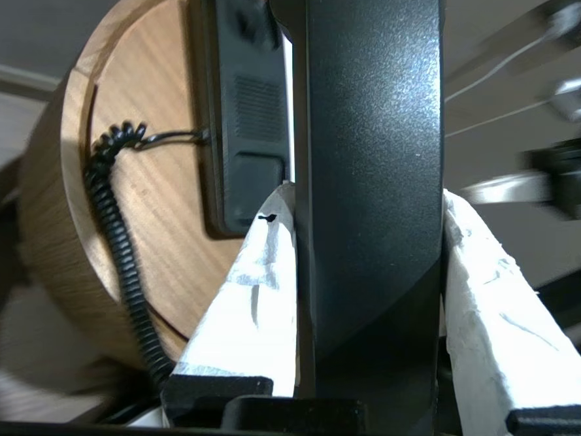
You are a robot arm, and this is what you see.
<question>Compute the depth of the spot at (460, 46) in camera coordinates. [m] Leave out the unit.</question>
<answer>0.714</answer>
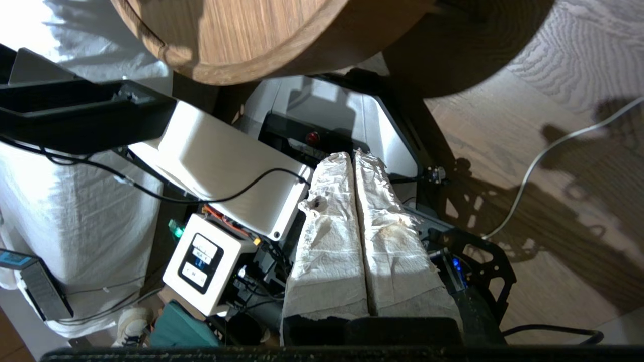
<question>Compute the depth of the spot at (217, 30) in camera coordinates. [m] Leave out the unit.</question>
<answer>0.295</answer>
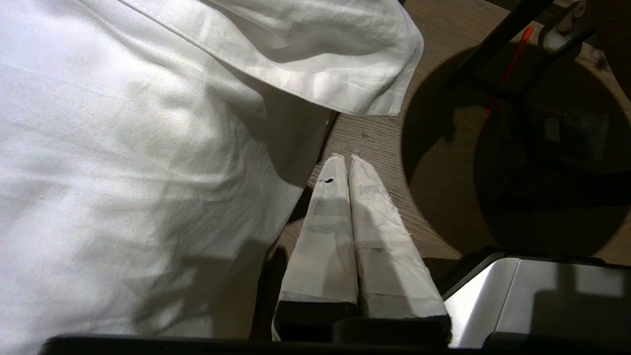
<question>Compute the depth of the spot at (262, 221) in camera coordinates. [m] Leave out the unit.</question>
<answer>0.236</answer>
